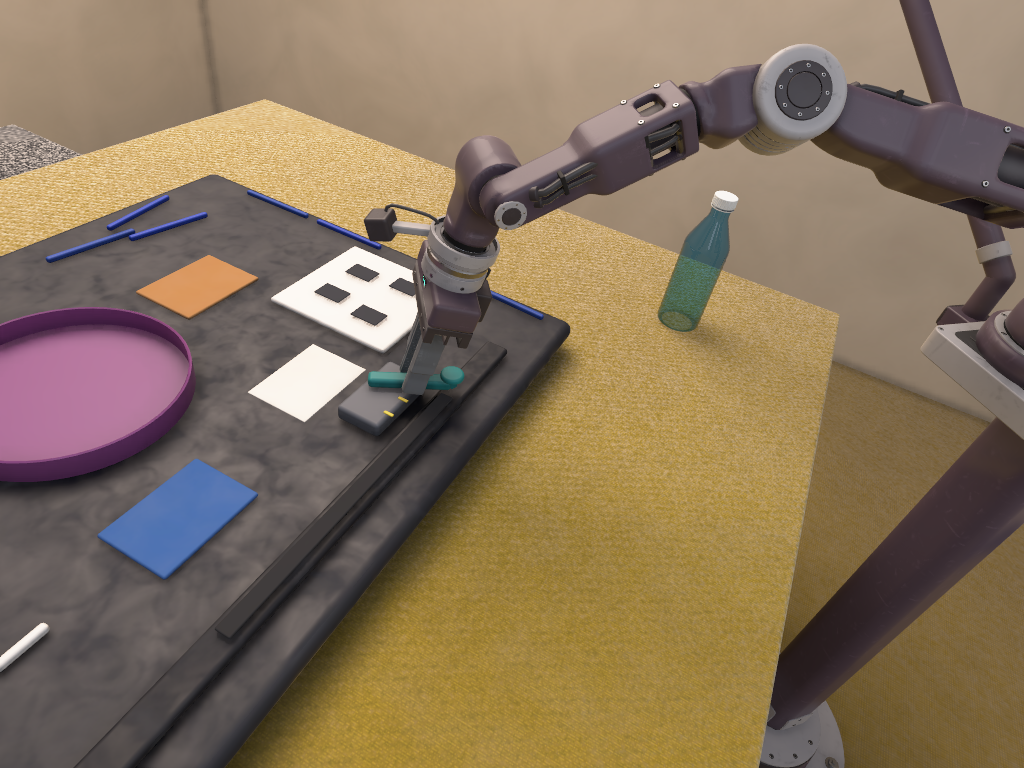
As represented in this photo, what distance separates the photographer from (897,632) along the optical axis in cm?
98.4

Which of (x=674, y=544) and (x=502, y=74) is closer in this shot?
(x=674, y=544)

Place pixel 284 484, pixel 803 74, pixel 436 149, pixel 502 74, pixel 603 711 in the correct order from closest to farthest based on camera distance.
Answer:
pixel 803 74 < pixel 603 711 < pixel 284 484 < pixel 502 74 < pixel 436 149

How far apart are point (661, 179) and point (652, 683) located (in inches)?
79.51

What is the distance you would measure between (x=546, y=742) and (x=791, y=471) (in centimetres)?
48.1

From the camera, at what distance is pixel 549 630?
2.028 ft

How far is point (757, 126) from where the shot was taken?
0.52 m

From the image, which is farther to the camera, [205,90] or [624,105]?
[205,90]

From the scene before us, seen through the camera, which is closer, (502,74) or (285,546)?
(285,546)

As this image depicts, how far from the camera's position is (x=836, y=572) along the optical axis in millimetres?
1648

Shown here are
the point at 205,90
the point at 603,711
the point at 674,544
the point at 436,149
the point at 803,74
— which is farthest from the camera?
the point at 205,90

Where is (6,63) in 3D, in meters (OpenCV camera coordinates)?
(-1.738, -1.102, 2.222)

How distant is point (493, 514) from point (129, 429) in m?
0.39

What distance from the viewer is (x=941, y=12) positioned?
172.2 centimetres

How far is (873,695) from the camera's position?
1.41 metres

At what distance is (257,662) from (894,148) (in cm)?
64.9

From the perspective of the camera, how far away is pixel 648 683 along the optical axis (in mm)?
594

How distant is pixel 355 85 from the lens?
2.66 m

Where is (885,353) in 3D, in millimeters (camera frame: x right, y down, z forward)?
(1316, -107, 2276)

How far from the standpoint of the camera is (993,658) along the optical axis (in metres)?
1.53

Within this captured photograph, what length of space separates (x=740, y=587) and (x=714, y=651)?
88 mm

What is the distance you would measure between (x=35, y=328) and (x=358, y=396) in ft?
1.25

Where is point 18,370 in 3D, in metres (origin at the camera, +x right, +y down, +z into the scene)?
(-0.529, -0.014, 0.692)
